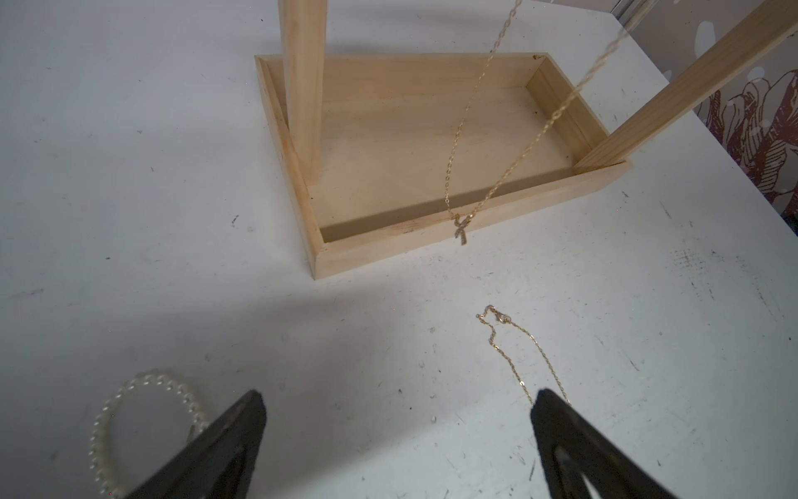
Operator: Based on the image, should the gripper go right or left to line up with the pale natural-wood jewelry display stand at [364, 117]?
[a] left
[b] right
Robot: a
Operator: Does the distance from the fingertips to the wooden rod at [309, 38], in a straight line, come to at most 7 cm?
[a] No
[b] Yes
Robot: a
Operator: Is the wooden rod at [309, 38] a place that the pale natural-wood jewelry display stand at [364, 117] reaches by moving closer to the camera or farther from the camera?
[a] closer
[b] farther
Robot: a
